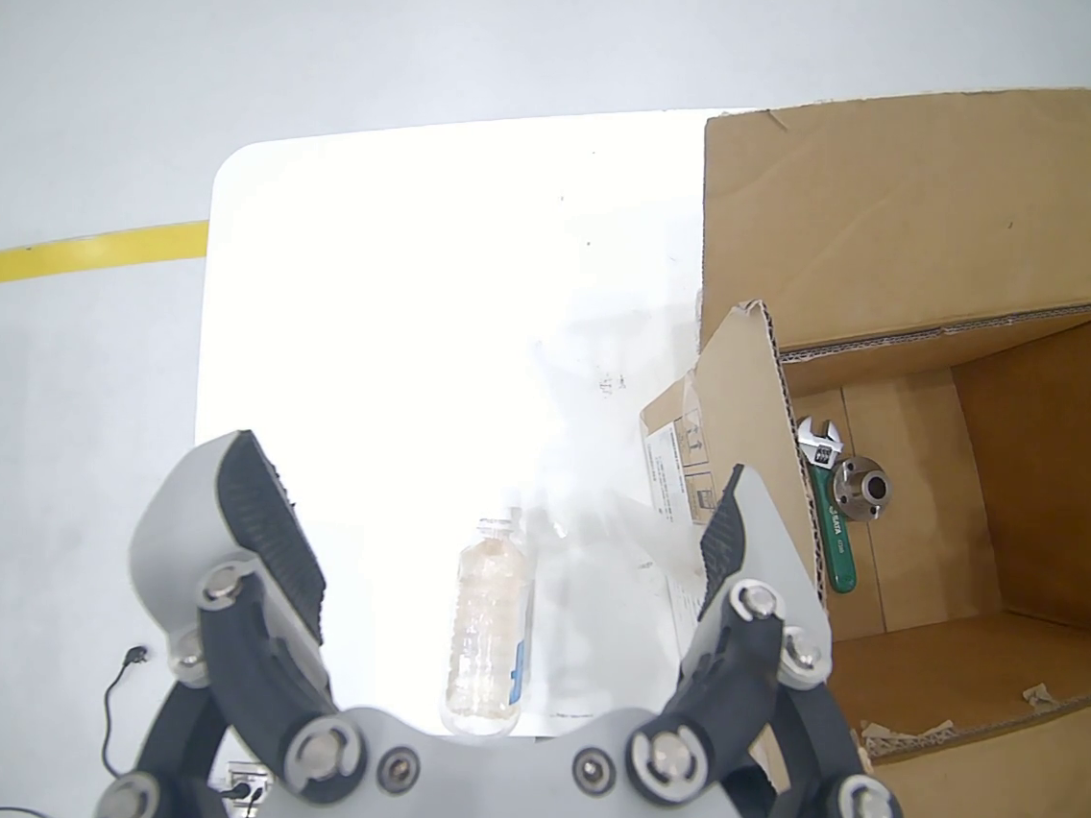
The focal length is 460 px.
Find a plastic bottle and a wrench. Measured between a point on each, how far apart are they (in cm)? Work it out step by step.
Plastic bottle: pixel (481, 705), depth ≈ 37.1 cm
Wrench: pixel (822, 451), depth ≈ 40.5 cm
Offset across the image ≈ 37.0 cm
Depth offset = 40.5 − 37.1 = 3.4 cm
Distance = √(offset across the image² + depth offset²) = √(37.0² + 3.4²) = 37.2 cm
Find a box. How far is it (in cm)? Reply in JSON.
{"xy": [937, 253], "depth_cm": 23.6}
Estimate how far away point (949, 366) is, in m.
0.406
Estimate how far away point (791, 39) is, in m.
1.152
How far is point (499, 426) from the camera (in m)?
0.436
